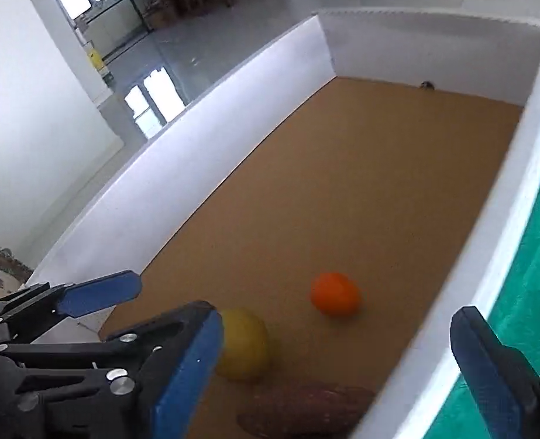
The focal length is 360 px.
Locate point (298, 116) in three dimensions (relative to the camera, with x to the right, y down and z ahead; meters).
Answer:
(0.032, -0.123, 0.419)

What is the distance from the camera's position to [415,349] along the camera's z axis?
0.11m

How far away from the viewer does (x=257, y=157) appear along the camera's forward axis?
0.40 m

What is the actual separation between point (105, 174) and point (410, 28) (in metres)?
1.99

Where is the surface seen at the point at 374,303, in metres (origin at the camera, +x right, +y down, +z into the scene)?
(0.069, 0.057, 0.231)

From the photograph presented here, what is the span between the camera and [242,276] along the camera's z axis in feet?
0.97

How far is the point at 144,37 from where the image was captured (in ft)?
14.17

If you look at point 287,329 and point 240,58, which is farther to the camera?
point 240,58

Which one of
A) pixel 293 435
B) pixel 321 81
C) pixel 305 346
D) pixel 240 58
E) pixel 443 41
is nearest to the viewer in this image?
pixel 293 435

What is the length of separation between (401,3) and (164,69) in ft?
6.54

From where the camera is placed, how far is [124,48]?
13.826 ft

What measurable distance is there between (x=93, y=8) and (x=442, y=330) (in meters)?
5.41

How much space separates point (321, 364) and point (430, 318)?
121 millimetres

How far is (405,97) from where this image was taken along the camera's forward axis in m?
0.36

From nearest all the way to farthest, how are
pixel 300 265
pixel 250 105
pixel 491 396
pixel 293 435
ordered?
pixel 491 396 → pixel 293 435 → pixel 300 265 → pixel 250 105

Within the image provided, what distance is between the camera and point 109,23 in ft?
13.33

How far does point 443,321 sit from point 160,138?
299 millimetres

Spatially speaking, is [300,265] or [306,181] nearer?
[300,265]

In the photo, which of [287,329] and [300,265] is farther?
[300,265]

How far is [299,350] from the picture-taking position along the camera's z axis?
232 mm

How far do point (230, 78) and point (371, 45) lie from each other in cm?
17.0

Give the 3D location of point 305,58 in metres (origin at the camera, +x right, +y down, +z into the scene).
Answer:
(0.038, -0.199, 0.413)

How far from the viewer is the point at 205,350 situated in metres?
0.10
